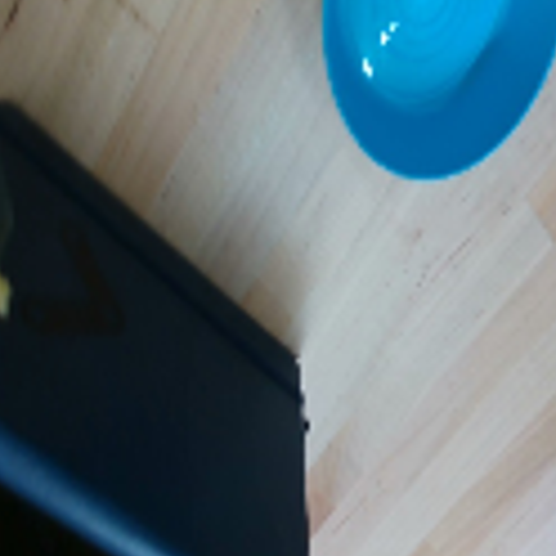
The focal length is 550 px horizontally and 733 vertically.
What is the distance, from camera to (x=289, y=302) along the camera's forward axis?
0.403 meters

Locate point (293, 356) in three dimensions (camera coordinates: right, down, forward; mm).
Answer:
(12, 44, 410)

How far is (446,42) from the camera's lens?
0.365m

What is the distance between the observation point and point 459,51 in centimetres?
36.5

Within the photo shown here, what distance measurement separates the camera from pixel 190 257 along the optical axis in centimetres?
39.1

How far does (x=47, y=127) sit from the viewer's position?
1.186 ft

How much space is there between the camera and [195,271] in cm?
38.9

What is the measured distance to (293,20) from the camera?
1.130 feet

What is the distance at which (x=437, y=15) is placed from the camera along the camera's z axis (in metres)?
0.361

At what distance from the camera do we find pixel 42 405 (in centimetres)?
23.3
